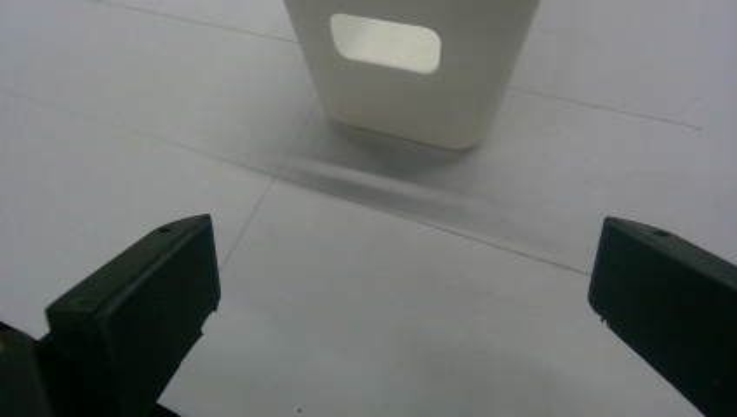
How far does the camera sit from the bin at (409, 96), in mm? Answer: It's about 157 millimeters away.
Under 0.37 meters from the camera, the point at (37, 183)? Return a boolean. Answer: true
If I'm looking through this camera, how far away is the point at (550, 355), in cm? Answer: It's roughly 14.6 centimeters from the lens.
